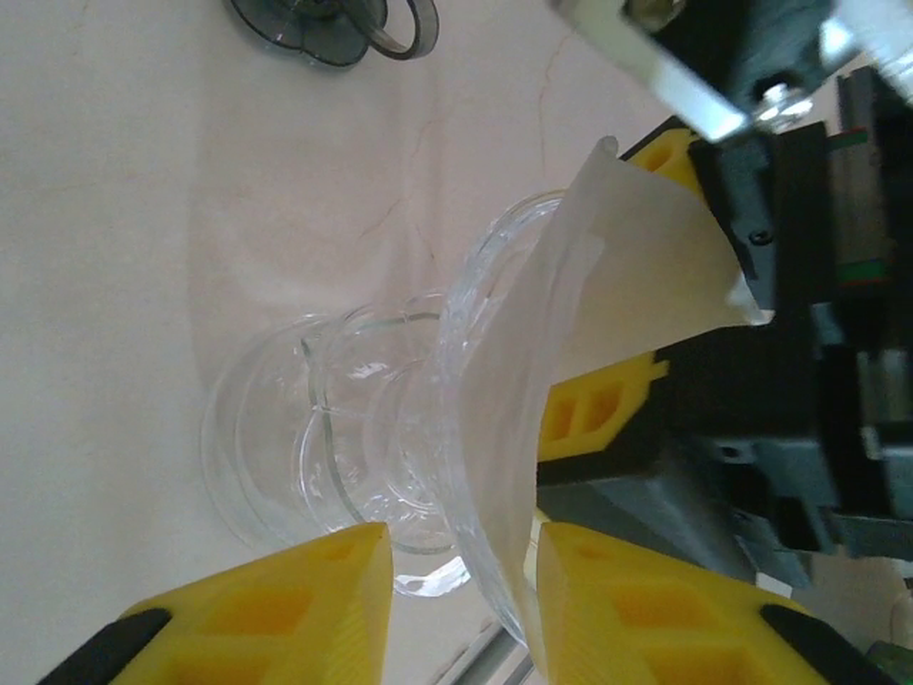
Prompt: Taking max over x of the image's centre point and the white paper coffee filter at (629,271), which would be picked, the object or the centre?
Response: the object

Prompt: Counting the white paper coffee filter at (629,271) and the smoky disc at (321,22), how many lie further right in the image than the smoky disc at (321,22): one or none?
Response: one

Prompt: For which would a laser rangefinder at the camera measure a longer light flight time: the smoky disc at (321,22) or the white paper coffee filter at (629,271)?
Response: the smoky disc

